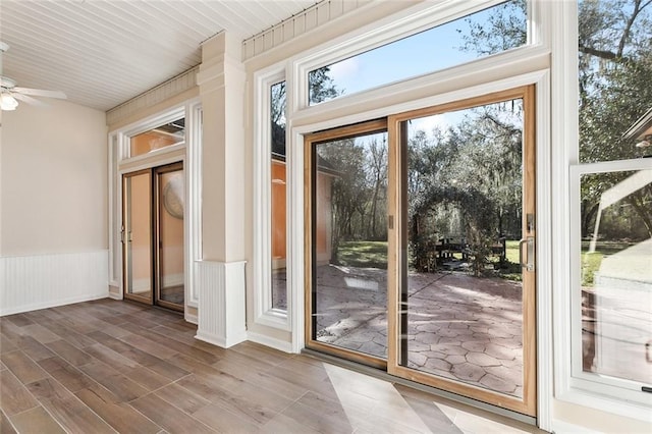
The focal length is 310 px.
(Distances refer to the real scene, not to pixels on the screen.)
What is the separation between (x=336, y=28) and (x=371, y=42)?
14.0 inches

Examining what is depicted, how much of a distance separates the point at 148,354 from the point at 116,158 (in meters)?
3.80

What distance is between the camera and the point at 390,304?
2.52m

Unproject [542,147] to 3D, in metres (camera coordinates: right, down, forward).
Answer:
(1.33, -0.43, 1.90)

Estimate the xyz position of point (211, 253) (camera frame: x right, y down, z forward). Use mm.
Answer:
(-1236, 390, 3340)

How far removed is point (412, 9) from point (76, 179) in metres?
5.53

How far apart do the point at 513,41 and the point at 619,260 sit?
5.02 feet

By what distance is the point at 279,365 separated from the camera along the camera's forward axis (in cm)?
274

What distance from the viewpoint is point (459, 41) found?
2285 millimetres

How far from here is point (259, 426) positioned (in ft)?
6.35

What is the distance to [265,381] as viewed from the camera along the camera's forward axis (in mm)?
2467

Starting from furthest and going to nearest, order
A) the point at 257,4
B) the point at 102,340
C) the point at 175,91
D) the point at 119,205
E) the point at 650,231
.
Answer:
the point at 119,205, the point at 175,91, the point at 102,340, the point at 257,4, the point at 650,231

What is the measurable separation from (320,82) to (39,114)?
179 inches

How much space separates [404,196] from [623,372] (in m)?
1.67

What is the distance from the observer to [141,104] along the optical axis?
15.7 ft

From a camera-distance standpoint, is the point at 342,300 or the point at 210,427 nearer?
the point at 210,427

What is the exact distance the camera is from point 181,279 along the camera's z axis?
438 cm

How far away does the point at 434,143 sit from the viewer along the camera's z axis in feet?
7.76

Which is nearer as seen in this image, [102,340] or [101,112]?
[102,340]

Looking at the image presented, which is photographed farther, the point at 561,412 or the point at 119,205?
the point at 119,205

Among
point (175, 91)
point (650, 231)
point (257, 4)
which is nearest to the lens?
point (650, 231)

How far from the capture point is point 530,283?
1.98 meters

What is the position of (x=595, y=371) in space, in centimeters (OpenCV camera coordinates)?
(160, 92, 184)
